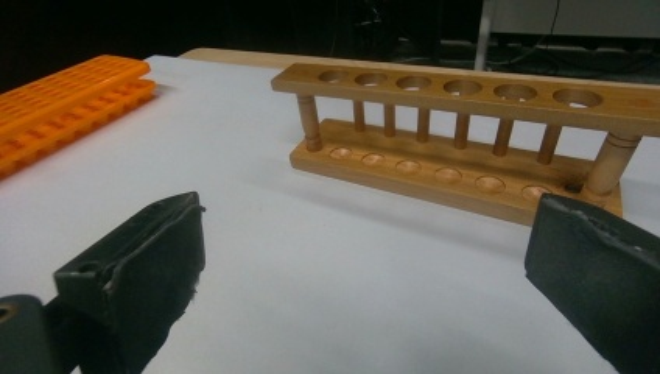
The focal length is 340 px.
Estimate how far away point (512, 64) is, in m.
1.732
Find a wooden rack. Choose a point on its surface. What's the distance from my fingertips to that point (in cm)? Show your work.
Where the fingertips would meet: at (356, 206), depth ~ 11.2 cm
Wooden rack: at (489, 179), depth ~ 24.3 cm
Forward = object depth - fingertip depth = 24.3 - 11.2 = 13.1 cm
Right of the fingertips ~ 10.7 cm
Down from the fingertips ~ -1.1 cm
Total distance = sqrt(forward**2 + right**2 + down**2) = sqrt(13.1**2 + 10.7**2 + (-1.1)**2) = 17.0 cm
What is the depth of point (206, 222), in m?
0.273
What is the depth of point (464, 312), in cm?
18.7
